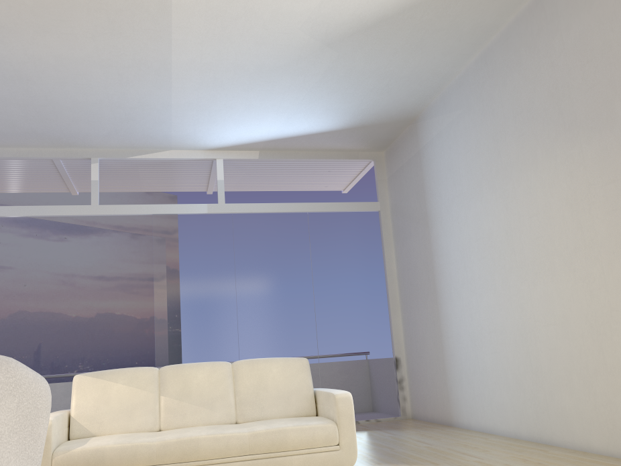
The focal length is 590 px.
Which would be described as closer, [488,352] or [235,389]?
[235,389]

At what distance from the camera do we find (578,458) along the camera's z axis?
415 centimetres

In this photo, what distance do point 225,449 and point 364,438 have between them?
2.35 m

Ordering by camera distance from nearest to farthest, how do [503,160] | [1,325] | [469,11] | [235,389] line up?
[235,389], [469,11], [503,160], [1,325]

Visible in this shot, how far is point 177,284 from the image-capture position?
7304mm

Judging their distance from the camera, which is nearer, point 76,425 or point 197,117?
point 76,425

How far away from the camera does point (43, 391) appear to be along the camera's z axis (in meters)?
0.96

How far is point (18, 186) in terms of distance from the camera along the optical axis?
27.3ft

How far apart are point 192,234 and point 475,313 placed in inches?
141

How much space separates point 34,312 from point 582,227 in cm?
1035

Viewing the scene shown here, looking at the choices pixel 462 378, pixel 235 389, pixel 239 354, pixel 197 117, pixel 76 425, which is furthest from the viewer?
pixel 239 354

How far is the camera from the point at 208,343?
23.7 feet

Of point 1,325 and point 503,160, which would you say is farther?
point 1,325

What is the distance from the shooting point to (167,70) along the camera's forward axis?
18.4ft

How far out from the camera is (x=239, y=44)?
527cm

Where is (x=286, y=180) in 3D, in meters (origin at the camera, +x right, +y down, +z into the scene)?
(-0.37, -0.80, 8.96)

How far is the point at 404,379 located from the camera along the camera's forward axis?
25.0ft

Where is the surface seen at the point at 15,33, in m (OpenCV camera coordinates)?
(-2.39, -1.62, 4.85)

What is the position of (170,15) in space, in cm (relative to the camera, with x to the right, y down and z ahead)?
(-112, -174, 476)

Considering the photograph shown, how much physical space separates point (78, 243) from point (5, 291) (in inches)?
73.0

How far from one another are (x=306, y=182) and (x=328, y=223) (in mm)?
1400

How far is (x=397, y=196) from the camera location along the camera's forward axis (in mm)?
7841

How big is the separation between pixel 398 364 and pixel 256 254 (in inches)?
91.3
